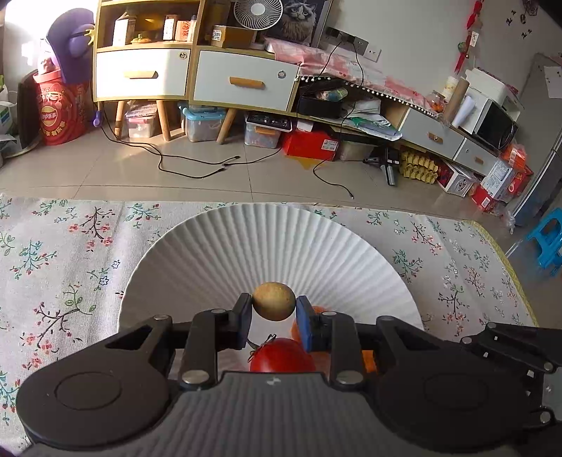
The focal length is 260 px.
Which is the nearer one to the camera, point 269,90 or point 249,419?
point 249,419

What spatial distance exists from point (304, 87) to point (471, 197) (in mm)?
1428

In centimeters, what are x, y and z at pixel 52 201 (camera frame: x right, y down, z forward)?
(-24.7, -4.4, 21.2)

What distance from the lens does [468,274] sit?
0.295 m

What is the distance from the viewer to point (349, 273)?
0.211 metres

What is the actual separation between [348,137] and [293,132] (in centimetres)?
25.4

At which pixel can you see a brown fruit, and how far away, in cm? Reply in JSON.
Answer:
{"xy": [274, 301], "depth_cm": 14.1}

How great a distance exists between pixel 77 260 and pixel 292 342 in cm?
18.9

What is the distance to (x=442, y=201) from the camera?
1.230 m

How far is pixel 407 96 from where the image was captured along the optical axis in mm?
929

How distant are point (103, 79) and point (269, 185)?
756mm

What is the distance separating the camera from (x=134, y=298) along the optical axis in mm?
138

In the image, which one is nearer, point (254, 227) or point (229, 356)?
point (229, 356)

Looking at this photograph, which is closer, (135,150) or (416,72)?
(135,150)

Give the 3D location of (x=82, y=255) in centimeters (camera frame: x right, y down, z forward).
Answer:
(-16.7, 1.3, 18.5)

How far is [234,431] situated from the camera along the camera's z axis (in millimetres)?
43

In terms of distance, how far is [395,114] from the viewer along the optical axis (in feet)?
3.339

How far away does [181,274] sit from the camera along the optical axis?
170mm
